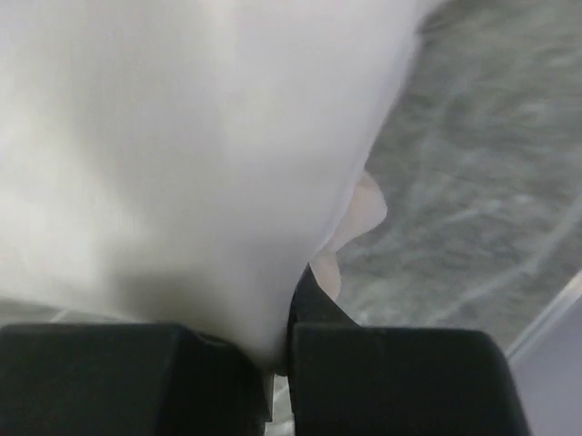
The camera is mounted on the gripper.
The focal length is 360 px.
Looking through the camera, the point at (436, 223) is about 17 cm away.
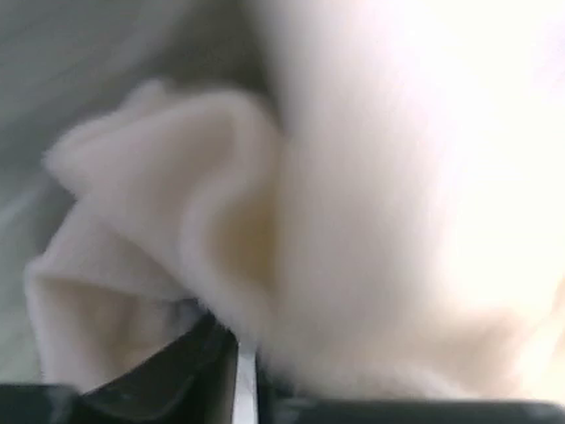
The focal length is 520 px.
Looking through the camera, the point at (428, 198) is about 11 cm away.
